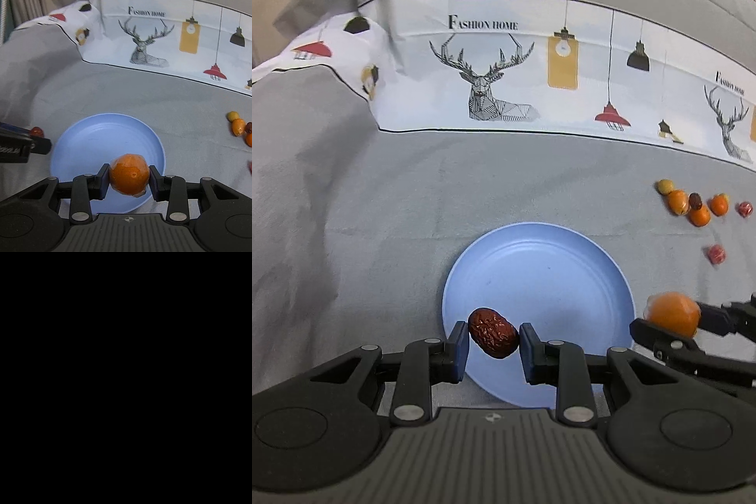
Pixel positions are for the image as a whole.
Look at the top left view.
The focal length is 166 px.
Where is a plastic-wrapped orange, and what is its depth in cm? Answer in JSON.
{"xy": [129, 173], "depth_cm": 11.8}
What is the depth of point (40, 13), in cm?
69.7
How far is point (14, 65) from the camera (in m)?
0.28
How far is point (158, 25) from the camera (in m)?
0.48
